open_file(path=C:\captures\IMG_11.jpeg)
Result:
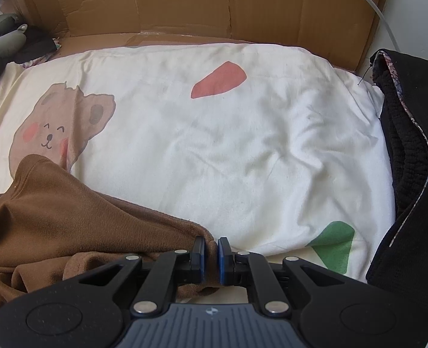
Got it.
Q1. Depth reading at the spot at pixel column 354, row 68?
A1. 29.1 cm

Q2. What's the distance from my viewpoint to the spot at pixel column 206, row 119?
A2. 24.1 cm

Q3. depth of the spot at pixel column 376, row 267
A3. 13.7 cm

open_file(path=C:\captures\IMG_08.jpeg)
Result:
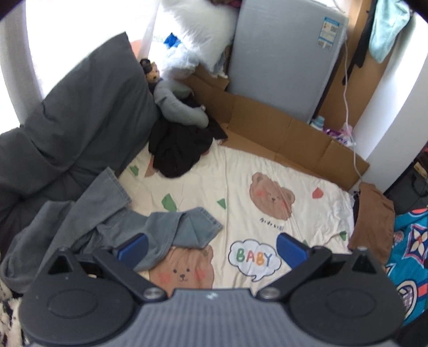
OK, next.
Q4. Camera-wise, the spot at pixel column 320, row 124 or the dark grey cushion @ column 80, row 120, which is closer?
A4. the dark grey cushion @ column 80, row 120

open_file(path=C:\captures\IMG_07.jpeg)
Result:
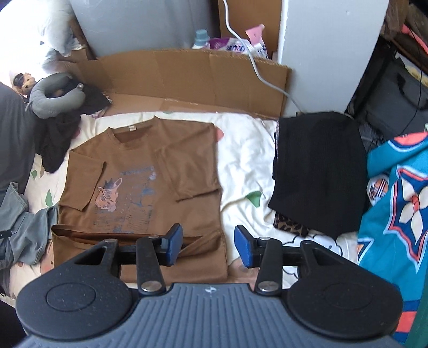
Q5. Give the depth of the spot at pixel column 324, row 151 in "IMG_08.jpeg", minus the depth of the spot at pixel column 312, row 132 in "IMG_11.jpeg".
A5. 60.0 cm

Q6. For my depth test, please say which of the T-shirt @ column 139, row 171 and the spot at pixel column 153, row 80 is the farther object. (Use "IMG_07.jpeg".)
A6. the spot at pixel column 153, row 80

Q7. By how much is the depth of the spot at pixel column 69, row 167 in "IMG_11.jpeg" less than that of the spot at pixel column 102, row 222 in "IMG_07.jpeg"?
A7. 30.2 cm

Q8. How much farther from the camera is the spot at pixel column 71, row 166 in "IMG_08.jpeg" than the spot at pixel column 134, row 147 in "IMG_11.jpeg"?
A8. 28.5 cm

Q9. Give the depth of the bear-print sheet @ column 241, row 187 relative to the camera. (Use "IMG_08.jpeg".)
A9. 79.4 cm

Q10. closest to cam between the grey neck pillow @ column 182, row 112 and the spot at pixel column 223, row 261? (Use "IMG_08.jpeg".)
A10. the spot at pixel column 223, row 261

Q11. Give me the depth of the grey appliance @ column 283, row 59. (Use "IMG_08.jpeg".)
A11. 66.7 cm

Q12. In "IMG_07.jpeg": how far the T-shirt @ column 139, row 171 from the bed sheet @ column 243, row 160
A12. 31.2 cm

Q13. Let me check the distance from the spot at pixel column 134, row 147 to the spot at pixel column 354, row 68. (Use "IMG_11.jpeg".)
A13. 35.9 cm

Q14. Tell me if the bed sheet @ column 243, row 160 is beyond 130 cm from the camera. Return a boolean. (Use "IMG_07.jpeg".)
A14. false

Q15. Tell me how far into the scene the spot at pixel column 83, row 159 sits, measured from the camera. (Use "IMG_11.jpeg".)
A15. 22.6 cm

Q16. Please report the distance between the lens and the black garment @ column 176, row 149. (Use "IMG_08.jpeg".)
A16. 77.5 cm

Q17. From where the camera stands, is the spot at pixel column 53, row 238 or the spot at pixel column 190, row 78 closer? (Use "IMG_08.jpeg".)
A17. the spot at pixel column 53, row 238

